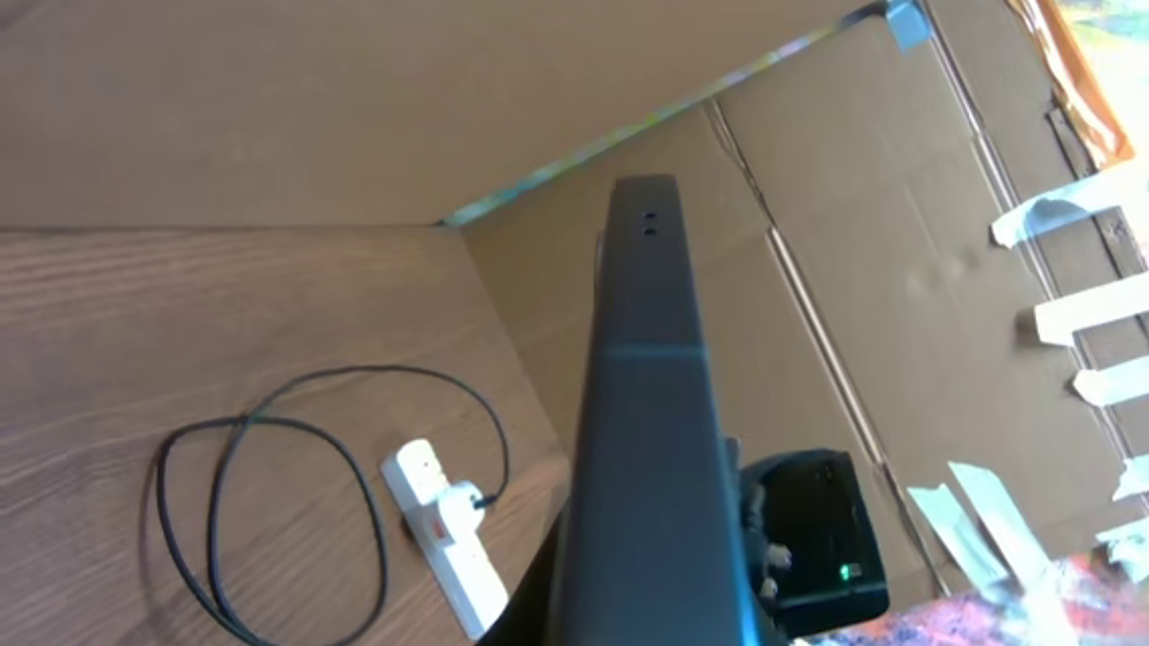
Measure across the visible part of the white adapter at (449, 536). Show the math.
Real size ~ 6.1 cm
Edges: (424, 550), (479, 521)
Apparent size = sqrt((479 - 424)**2 + (550 - 521)**2) = 62 px
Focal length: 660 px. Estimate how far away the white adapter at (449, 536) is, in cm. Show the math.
Distance = focal length * real size / apparent size = 660 * 6.1 / 62 = 64.9 cm
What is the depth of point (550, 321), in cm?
103.0
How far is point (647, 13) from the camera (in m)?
0.585
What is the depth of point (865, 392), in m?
0.946
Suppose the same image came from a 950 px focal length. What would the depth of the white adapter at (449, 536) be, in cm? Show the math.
Distance = focal length * real size / apparent size = 950 * 6.1 / 62 = 93.5 cm
